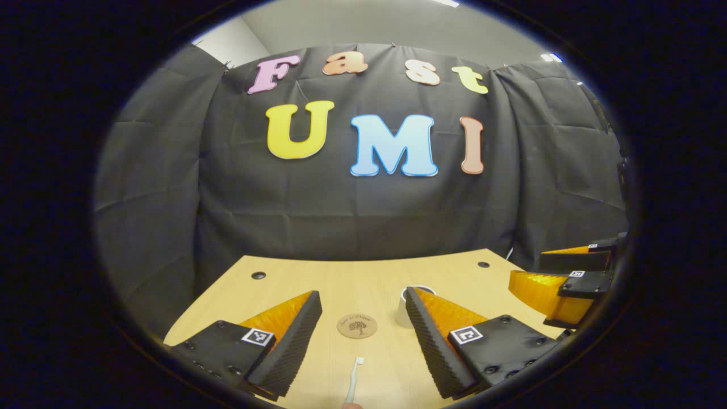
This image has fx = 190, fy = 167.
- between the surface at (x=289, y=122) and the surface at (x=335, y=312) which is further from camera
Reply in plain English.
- Between the surface at (x=289, y=122) and the surface at (x=335, y=312), the one lying at greater depth is the surface at (x=289, y=122).
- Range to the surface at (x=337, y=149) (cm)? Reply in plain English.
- The depth of the surface at (x=337, y=149) is 65.0cm.
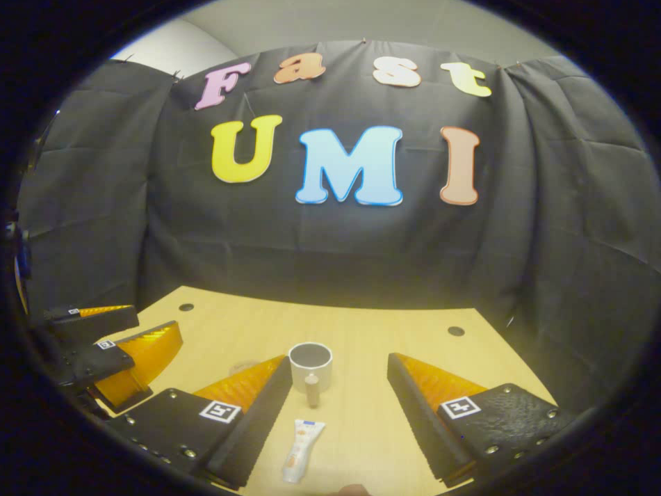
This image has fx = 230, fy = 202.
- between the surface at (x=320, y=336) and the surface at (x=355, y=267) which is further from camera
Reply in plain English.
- Between the surface at (x=320, y=336) and the surface at (x=355, y=267), the one lying at greater depth is the surface at (x=355, y=267).
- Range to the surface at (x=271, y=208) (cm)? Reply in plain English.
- The depth of the surface at (x=271, y=208) is 72.3cm.
